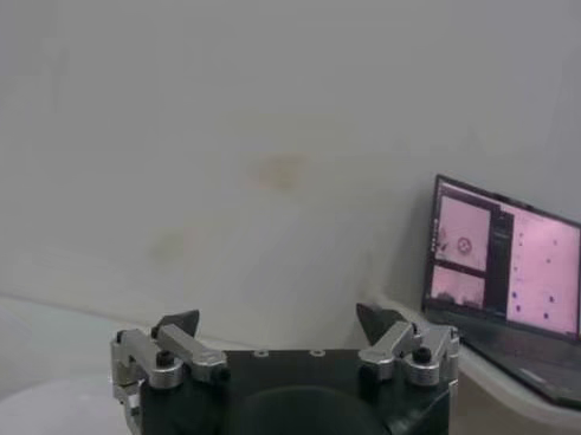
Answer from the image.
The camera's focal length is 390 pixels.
Q1. How far back from the lens is the laptop at column 503, row 257?
A1. Approximately 75.8 cm.

Q2. Has the surface at column 447, row 117 got more than 50 cm of space between it and the camera? True or false?
A2. True

Q3. Depth to the surface at column 304, row 115, please.
A3. That's 68.9 cm.

Q4. Could you check which is nearer to the camera, the surface at column 140, row 233 or the surface at column 449, row 161?
A4. I'd say the surface at column 140, row 233.

Q5. depth of the surface at column 111, row 265
A5. I'd say 63.5 cm.

Q6. From this vantage point, how far off is the surface at column 111, row 323?
A6. Maybe 61.2 cm.

Q7. Is the surface at column 535, row 297 nearer than 200 cm to the camera or not? True or false?
A7. True

